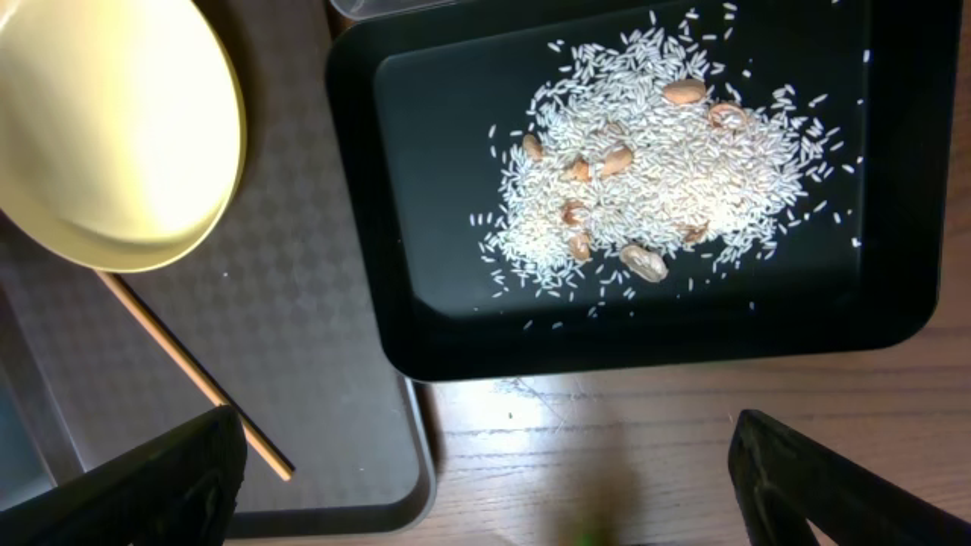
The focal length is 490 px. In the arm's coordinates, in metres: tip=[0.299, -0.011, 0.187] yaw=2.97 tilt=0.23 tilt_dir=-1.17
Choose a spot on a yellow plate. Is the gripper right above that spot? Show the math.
Yellow plate: at (123, 126)
Where the gripper would land: (525, 251)
Gap right in the image ~ -0.246 m
Gap up in the image ~ 0.070 m
Image right, in the arm's axes = (cos(yaw), sin(yaw)) = (cos(2.97), sin(2.97)) = (-0.985, 0.171)
Image up, in the arm's axes = (-sin(yaw), cos(yaw)) = (-0.171, -0.985)
Move = gap right * image right + gap up * image up = -0.246 * (-0.985, 0.171) + 0.070 * (-0.171, -0.985) = (0.230, -0.111) m
New position = tip + move = (0.299, -0.011) + (0.230, -0.111) = (0.529, -0.122) m
Distance to move = sqrt(0.230**2 + (-0.111)**2) = 0.255 m
Lined up (within 0.02 m)? 0.255 >= 0.02, so no
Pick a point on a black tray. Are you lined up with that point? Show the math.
Black tray: at (436, 70)
Where the gripper would land: (525, 251)
Gap right in the image ~ -0.050 m
Gap up in the image ~ 0.099 m
Image right, in the arm's axes = (cos(yaw), sin(yaw)) = (cos(2.97), sin(2.97)) = (-0.985, 0.171)
Image up, in the arm's axes = (-sin(yaw), cos(yaw)) = (-0.171, -0.985)
Move = gap right * image right + gap up * image up = -0.050 * (-0.985, 0.171) + 0.099 * (-0.171, -0.985) = (0.032, -0.106) m
New position = tip + move = (0.299, -0.011) + (0.032, -0.106) = (0.331, -0.117) m
Distance to move = sqrt(0.032**2 + (-0.106)**2) = 0.111 m
Lined up (within 0.02 m)? 0.111 >= 0.02, so no
